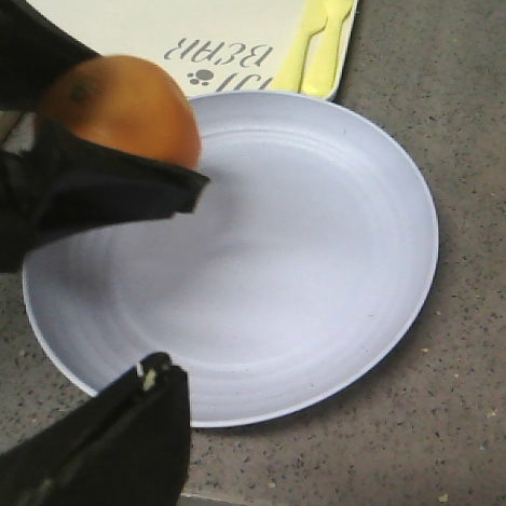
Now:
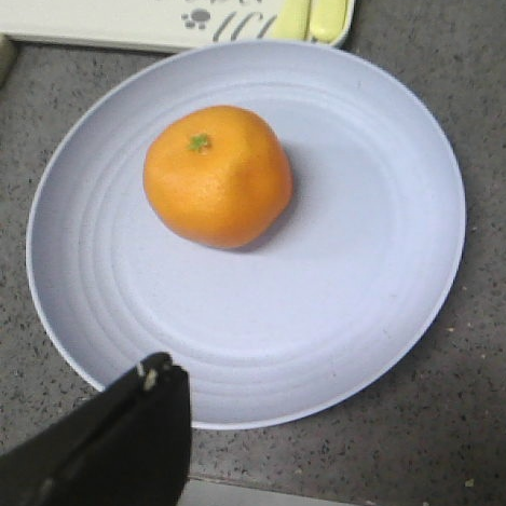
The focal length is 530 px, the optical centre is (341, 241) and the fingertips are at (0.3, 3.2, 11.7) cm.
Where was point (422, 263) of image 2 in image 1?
[398, 286]
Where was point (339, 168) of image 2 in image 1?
[323, 202]
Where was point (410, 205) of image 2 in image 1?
[388, 236]
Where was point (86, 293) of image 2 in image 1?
[76, 303]
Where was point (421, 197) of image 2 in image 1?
[398, 229]
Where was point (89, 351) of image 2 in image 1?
[72, 356]
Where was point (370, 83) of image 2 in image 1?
[355, 131]
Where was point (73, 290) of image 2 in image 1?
[64, 299]
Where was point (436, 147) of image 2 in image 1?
[413, 184]
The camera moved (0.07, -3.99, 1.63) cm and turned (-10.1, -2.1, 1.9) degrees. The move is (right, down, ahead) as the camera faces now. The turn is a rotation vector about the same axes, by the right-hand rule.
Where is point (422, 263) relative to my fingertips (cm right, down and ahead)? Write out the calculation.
Match in image 1: (398, 286)
Lens distortion: small
With the camera's turn undone = (398, 286) rotated by (10.1, 2.1, -1.9) degrees = (418, 190)
Parallax in y = 190 - 263 = -73 px
Pixels from centre = 190 - 241 = -51 px
Depth = (focal length * move down - pixels from centre * move ahead) / parallax = (530 * (-3.99) - (-51) * 1.63) / (-73) = (-2114.7 - (-83.13)) / (-73) = -2031.57 / (-73) = 27.8 cm
Right of the camera = (x - centre x) * depth / focal length = (422 - 341) * 27.8 / 530 = 4.2 cm
Down from the camera = (y - centre y) * depth / focal length = (263 - 241) * 27.8 / 530 = 1.2 cm
Offset = (right, down, depth) - fingertips = (4.2, 1.2, 27.8) - (0.3, 3.2, 11.7) = (3.9, -2.0, 16.1) cm
Between the fingers? no
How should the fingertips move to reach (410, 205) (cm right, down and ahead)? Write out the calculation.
Match in image 1: (388, 236)
Lens distortion: small
With the camera's turn undone = (388, 236) rotated by (10.1, 2.1, -1.9) degrees = (407, 139)
Parallax in y = 139 - 205 = -66 px
Pixels from centre = 139 - 241 = -102 px
Depth = (focal length * move down - pixels from centre * move ahead) / parallax = (530 * (-3.99) - (-102) * 1.63) / (-66) = (-2114.7 - (-166.26)) / (-66) = -1948.44 / (-66) = 29.5 cm
Right of the camera = (x - centre x) * depth / focal length = (410 - 341) * 29.5 / 530 = 3.8 cm
Down from the camera = (y - centre y) * depth / focal length = (205 - 241) * 29.5 / 530 = -2.0 cm
Offset = (right, down, depth) - fingertips = (3.8, -2.0, 29.5) - (0.3, 3.2, 11.7) = (3.5, -5.2, 17.8) cm
Between the fingers? no
